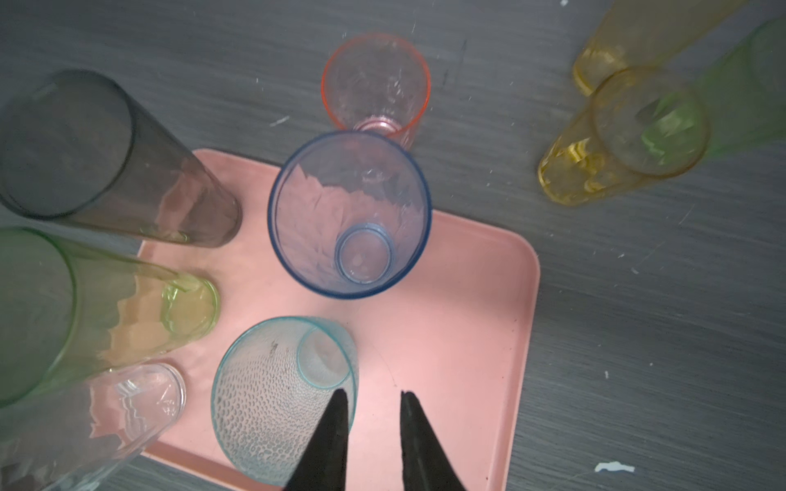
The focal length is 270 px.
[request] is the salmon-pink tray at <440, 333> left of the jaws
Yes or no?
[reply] no
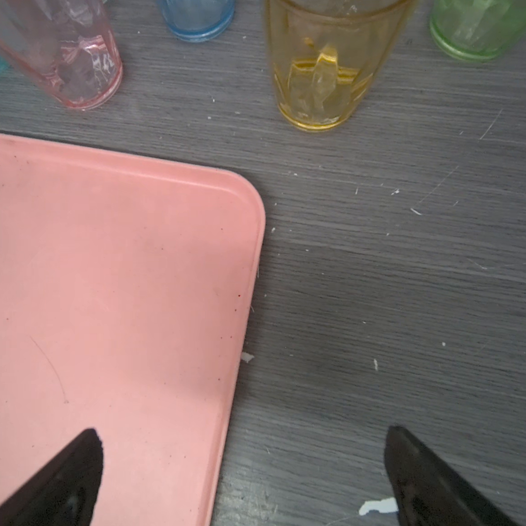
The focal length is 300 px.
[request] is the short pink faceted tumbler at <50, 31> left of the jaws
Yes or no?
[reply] yes
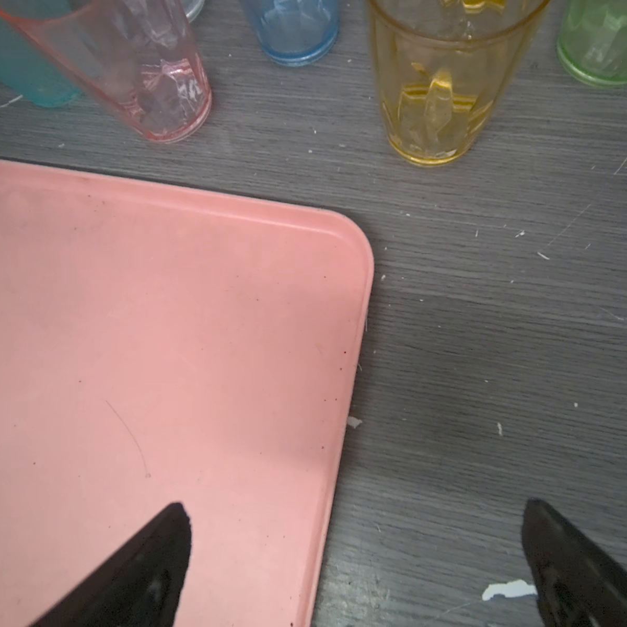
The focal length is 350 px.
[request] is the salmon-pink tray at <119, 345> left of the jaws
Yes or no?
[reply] yes
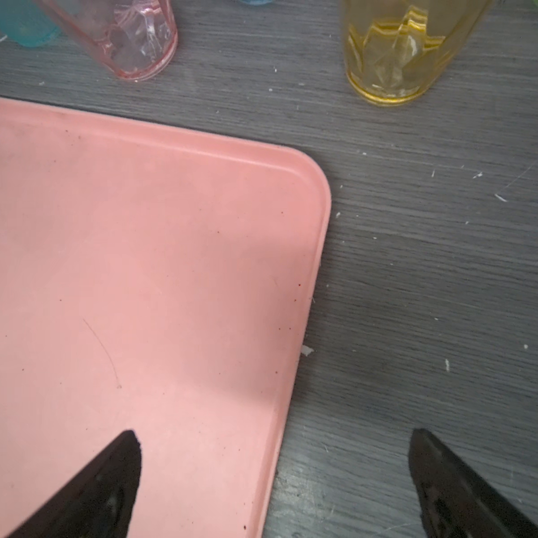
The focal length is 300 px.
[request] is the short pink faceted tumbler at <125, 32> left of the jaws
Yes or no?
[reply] yes
